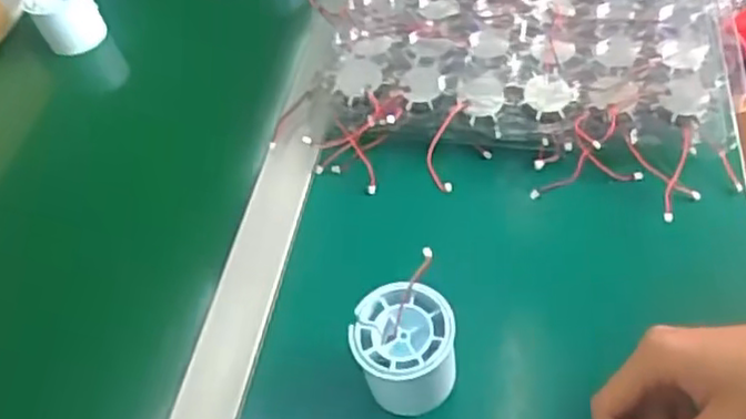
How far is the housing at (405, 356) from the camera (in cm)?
42.1
